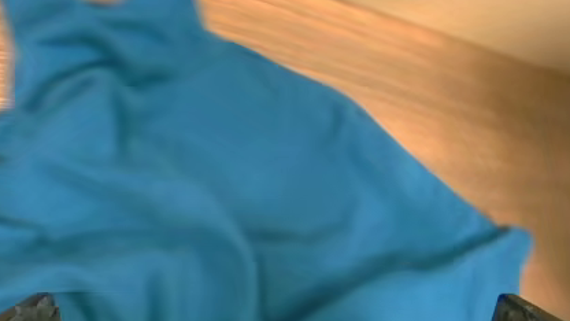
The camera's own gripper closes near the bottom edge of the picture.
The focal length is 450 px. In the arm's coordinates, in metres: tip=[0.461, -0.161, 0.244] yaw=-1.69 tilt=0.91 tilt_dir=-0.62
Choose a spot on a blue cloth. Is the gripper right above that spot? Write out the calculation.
Blue cloth: at (270, 268)
Going straight down, the gripper lands at: (86, 304)
Offset right in the picture ≈ 0.152 m
Offset up in the picture ≈ 0.030 m
Picture right, in the arm's axes = (cos(yaw), sin(yaw)) = (cos(-1.69), sin(-1.69)) = (-0.119, -0.993)
Picture up, in the arm's axes = (-sin(yaw), cos(yaw)) = (0.993, -0.119)
Move = offset right × picture right + offset up × picture up = 0.152 × (-0.119, -0.993) + 0.030 × (0.993, -0.119) = (0.012, -0.155) m
New position = tip + move = (0.461, -0.161) + (0.012, -0.155) = (0.473, -0.316) m
Length of the move = √(0.012² + (-0.155)²) = 0.155 m
Lined up (within 0.02 m)? 0.155 ≥ 0.02, so no
